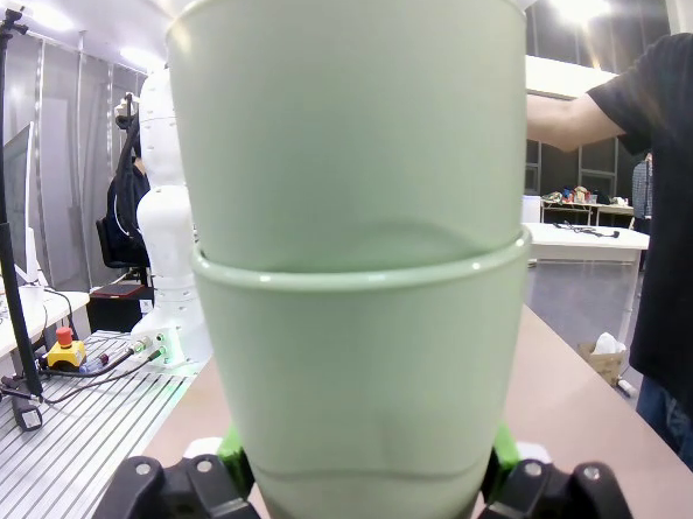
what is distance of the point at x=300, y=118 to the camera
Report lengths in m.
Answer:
0.06
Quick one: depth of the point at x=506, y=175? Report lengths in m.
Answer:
0.07
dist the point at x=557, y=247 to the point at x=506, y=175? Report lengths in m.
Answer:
1.96
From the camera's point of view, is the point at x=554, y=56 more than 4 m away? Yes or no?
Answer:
Yes
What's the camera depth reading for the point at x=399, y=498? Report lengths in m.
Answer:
0.08
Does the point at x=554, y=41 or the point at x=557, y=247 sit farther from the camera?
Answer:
point at x=554, y=41
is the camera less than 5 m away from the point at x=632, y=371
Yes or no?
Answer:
Yes
